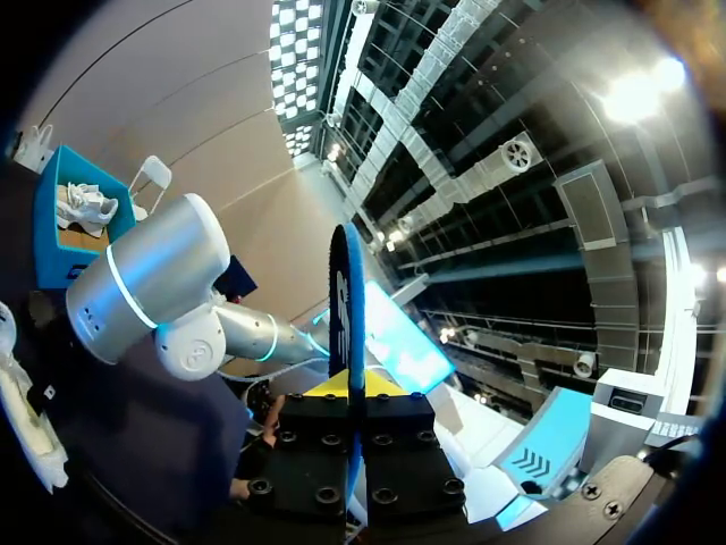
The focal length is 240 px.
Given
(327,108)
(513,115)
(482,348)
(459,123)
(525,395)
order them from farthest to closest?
(482,348)
(327,108)
(525,395)
(459,123)
(513,115)

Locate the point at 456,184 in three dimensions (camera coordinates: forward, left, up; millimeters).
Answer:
(4341, -1943, 1894)

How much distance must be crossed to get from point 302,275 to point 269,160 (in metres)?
1.302

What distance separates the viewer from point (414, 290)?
767.1cm

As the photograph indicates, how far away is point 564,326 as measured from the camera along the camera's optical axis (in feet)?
12.429

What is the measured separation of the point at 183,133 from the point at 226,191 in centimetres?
84.8

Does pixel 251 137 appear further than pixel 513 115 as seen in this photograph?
No

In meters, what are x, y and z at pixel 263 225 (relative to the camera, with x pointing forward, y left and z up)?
(2.287, 0.996, 0.540)

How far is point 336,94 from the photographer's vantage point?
16.898 feet

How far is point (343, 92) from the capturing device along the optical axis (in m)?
4.875

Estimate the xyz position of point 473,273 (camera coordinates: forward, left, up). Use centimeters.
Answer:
(557.4, -283.3, 12.3)

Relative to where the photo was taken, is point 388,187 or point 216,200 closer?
point 216,200

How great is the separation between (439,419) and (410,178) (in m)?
5.507

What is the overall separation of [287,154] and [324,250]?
116.8 cm

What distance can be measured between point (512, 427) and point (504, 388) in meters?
4.599

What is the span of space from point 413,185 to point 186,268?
20.817ft

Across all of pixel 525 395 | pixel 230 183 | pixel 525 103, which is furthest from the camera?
pixel 525 395

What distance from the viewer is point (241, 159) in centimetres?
202.5

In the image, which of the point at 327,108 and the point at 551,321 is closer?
the point at 551,321

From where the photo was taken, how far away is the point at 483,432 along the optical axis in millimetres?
2229

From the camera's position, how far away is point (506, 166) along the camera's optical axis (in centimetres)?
316.0

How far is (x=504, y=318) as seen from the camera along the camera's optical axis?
5.525 meters

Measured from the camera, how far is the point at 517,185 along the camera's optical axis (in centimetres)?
364.3
